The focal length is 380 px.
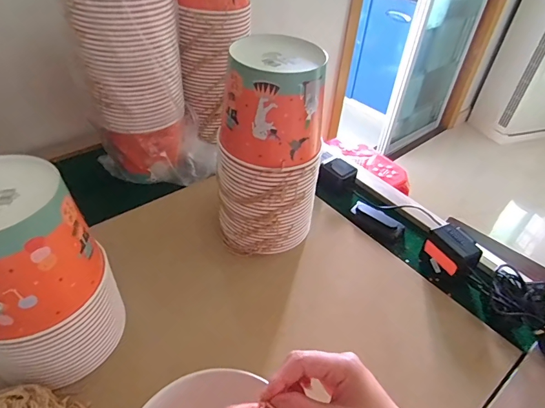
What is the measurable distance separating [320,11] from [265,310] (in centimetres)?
118.5

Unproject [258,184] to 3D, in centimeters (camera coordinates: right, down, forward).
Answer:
(-2.0, -2.8, 55.9)

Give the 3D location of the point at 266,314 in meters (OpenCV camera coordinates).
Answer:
(-0.009, 0.165, 0.571)

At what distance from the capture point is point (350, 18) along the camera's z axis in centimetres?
137.0

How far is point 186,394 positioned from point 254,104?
35.2cm

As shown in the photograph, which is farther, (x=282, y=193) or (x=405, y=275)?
(x=405, y=275)

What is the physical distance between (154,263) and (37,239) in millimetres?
319

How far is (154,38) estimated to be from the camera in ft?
1.98

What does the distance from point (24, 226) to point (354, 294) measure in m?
0.44

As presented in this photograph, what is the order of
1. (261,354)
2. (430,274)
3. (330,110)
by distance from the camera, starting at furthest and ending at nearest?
(330,110) > (430,274) > (261,354)

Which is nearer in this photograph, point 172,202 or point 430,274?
point 430,274

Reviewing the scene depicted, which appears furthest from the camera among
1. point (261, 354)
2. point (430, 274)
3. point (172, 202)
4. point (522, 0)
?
point (522, 0)

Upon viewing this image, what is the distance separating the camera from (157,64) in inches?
24.35

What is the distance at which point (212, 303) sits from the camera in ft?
1.97

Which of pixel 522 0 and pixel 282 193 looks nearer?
pixel 282 193

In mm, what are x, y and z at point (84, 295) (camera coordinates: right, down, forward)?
(-209, 103, 425)

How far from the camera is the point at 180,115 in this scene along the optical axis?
71.0cm

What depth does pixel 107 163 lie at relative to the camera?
0.82 meters

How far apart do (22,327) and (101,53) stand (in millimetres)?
409

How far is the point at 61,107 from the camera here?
0.84m

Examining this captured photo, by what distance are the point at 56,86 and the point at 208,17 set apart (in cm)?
37.8

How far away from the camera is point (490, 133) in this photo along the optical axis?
99.41 inches

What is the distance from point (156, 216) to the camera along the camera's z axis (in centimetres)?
73.9
